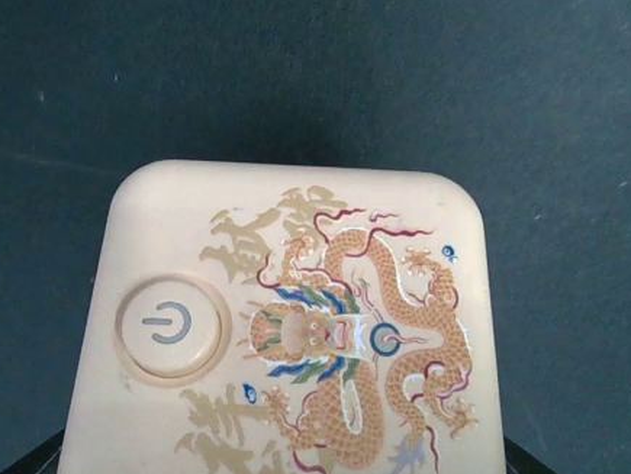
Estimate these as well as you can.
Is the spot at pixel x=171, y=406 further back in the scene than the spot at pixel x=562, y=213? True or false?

False.

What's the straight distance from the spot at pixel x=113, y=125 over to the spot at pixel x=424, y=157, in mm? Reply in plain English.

Straight-line distance, the spot at pixel x=113, y=125 to the spot at pixel x=424, y=157: 68 mm.

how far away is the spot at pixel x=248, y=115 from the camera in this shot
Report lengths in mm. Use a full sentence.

The spot at pixel x=248, y=115 appears at a camera distance of 122 mm.

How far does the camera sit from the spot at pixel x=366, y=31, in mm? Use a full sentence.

Seen from the camera, the spot at pixel x=366, y=31 lies at a depth of 114 mm.

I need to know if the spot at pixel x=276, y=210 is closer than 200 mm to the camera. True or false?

True.

